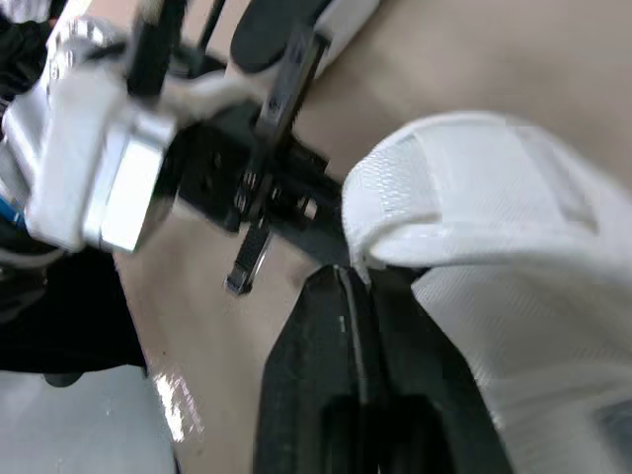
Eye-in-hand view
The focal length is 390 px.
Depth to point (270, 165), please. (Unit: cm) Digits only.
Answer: 14.5
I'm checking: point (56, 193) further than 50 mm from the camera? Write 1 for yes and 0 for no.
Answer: 1
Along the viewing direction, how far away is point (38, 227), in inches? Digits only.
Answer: 4.0
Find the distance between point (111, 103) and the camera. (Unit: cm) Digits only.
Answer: 9.6
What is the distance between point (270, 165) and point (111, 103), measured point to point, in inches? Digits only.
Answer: 2.4
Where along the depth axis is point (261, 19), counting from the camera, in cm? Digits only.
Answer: 24.8
